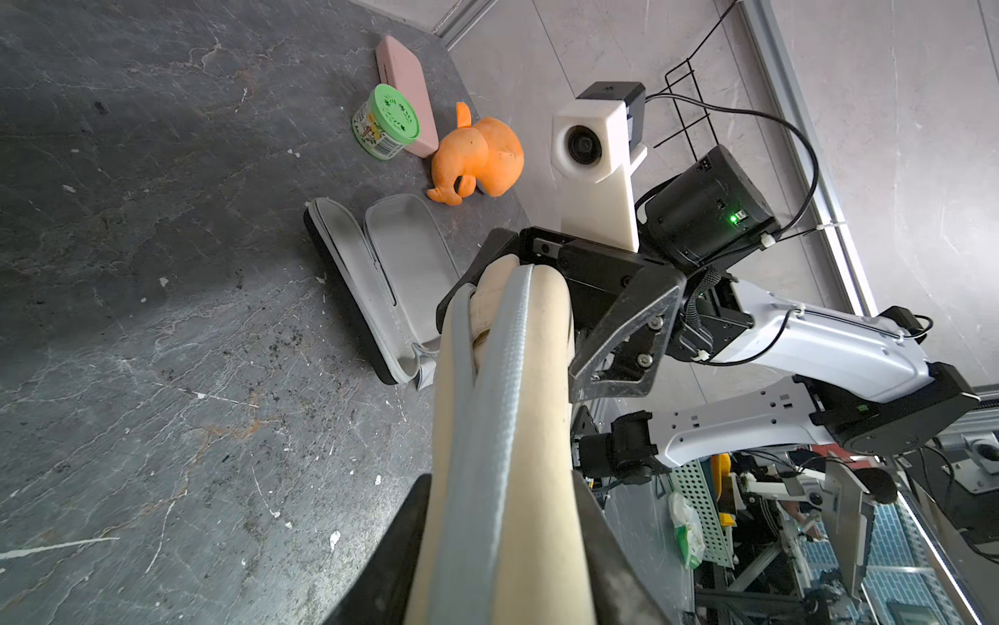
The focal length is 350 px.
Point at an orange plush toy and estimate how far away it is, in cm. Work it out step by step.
Location: (480, 152)
Opposite edges: (459, 203), (497, 119)
Span in the image = √((497 − 459)² + (203 − 119)²) = 92 px
True span ≈ 15.9 cm
Depth = focal length × true span / span in the image = 350 × 15.9 / 92 = 60.5 cm
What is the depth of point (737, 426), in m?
0.433
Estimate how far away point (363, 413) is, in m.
0.327
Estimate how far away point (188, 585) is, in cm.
20.6
